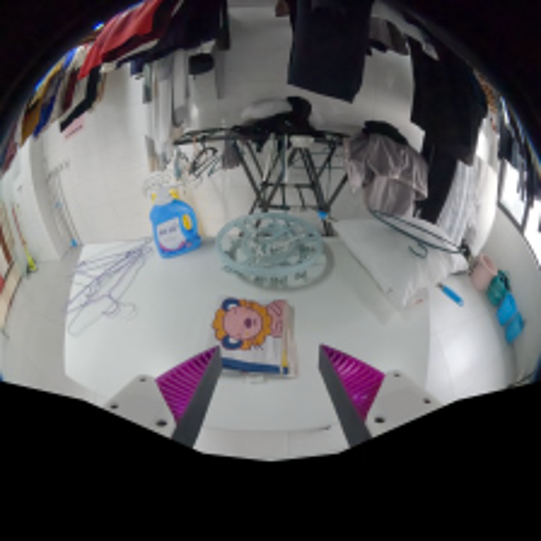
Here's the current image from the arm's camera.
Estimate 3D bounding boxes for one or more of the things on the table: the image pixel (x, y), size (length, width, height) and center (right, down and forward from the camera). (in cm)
- cartoon lion book: [252, 336]; [18.5, 17.8, 2.2]; [-4.1, 13.7, 44.8] cm

